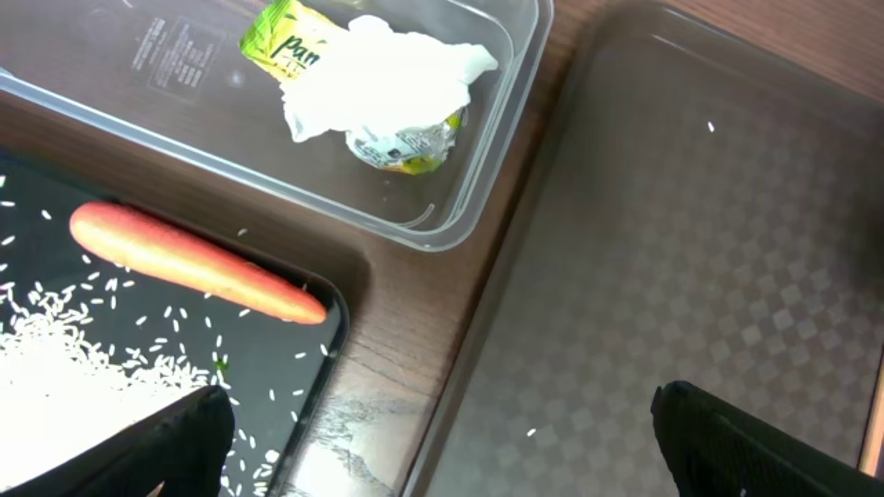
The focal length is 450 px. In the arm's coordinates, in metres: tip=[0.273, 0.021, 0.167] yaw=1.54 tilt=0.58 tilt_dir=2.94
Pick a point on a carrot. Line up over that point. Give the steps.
Carrot: at (130, 239)
Where the gripper would land: (409, 339)
Error right in the picture ≈ -0.146 m
Error up in the picture ≈ 0.053 m
Picture right, in the arm's axes = (cos(yaw), sin(yaw)) = (cos(1.54), sin(1.54)) = (0.031, 1.000)
Picture up, in the arm's axes = (-sin(yaw), cos(yaw)) = (-1.000, 0.031)
Move = error right × picture right + error up × picture up = -0.146 × (0.031, 1.000) + 0.053 × (-1.000, 0.031) = (-0.058, -0.144) m
New position = tip + move = (0.273, 0.021) + (-0.058, -0.144) = (0.215, -0.123) m
Distance to move = √((-0.058)² + (-0.144)²) = 0.155 m
Already lined up (within 0.02 m)? 0.155 ≥ 0.02, so no
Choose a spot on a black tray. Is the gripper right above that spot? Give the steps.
Black tray: at (265, 340)
Where the gripper would land: (409, 339)
Error right in the picture ≈ -0.082 m
Error up in the picture ≈ -0.001 m
Picture right, in the arm's axes = (cos(yaw), sin(yaw)) = (cos(1.54), sin(1.54)) = (0.031, 1.000)
Picture up, in the arm's axes = (-sin(yaw), cos(yaw)) = (-1.000, 0.031)
Move = error right × picture right + error up × picture up = -0.082 × (0.031, 1.000) + (-0.001) × (-1.000, 0.031) = (-0.002, -0.082) m
New position = tip + move = (0.273, 0.021) + (-0.002, -0.082) = (0.271, -0.061) m
Distance to move = √((-0.002)² + (-0.082)²) = 0.082 m
Lined up (within 0.02 m)? 0.082 ≥ 0.02, so no
